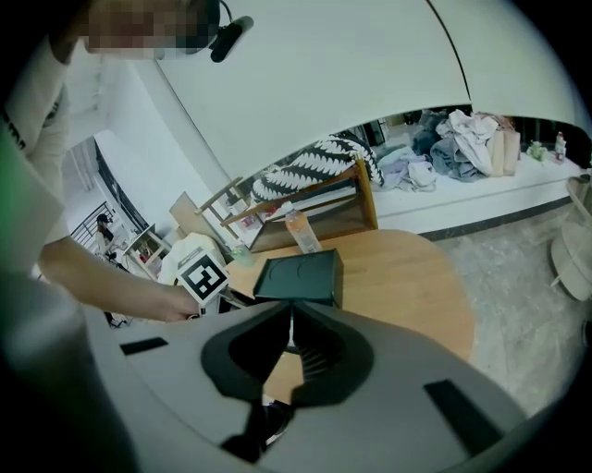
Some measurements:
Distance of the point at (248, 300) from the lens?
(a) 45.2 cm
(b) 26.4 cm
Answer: b
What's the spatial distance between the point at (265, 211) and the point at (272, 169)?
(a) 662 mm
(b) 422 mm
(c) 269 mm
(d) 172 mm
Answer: a
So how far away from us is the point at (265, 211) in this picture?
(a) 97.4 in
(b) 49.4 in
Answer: b
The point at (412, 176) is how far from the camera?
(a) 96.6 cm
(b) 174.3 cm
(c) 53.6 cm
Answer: c
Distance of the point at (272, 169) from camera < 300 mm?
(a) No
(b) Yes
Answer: a
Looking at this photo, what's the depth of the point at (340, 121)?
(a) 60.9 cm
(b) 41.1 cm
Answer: a
